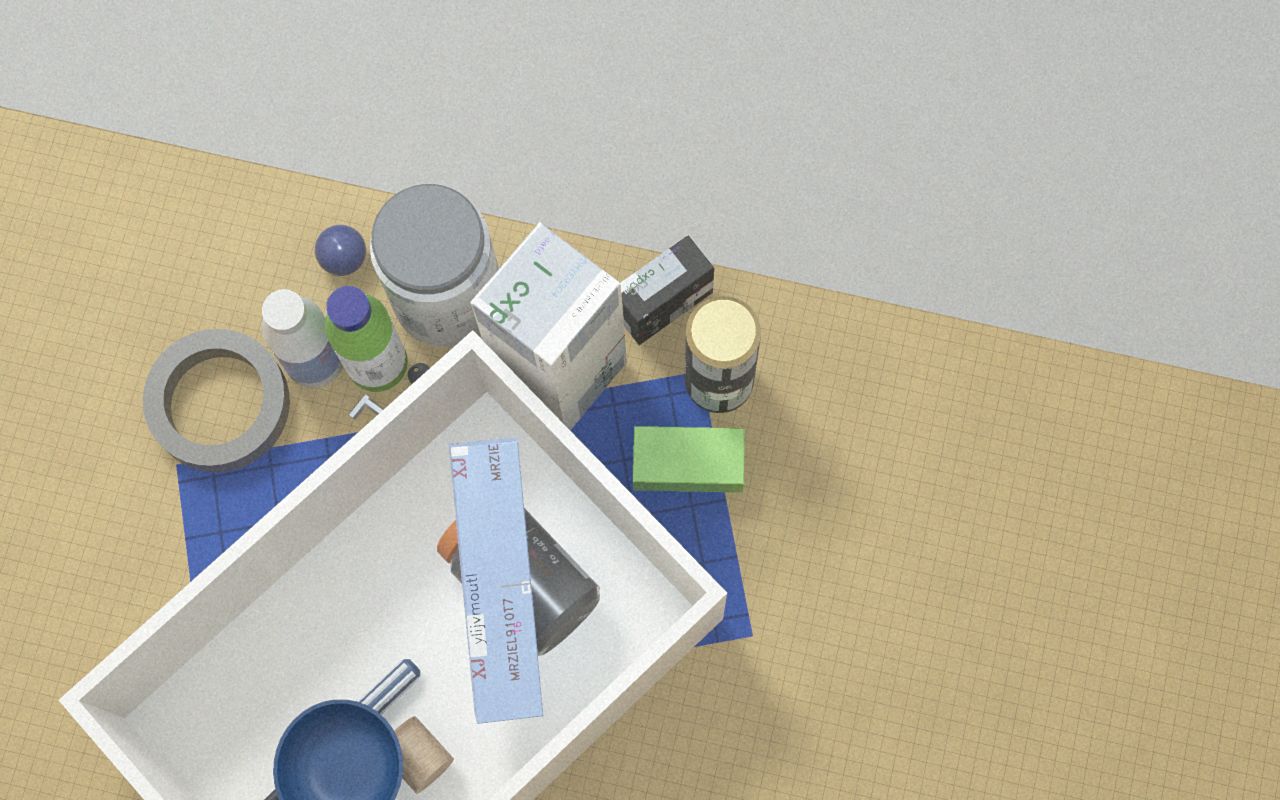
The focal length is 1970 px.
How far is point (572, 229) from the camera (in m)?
2.445
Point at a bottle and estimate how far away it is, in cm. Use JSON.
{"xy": [299, 339], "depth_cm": 141.6}
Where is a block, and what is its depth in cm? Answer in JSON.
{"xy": [688, 459], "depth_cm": 146.4}
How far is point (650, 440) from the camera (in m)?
1.468
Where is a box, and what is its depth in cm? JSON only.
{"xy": [496, 580], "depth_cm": 135.8}
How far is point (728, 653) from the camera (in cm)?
145.7
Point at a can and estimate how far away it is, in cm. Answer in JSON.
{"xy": [721, 353], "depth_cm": 137.6}
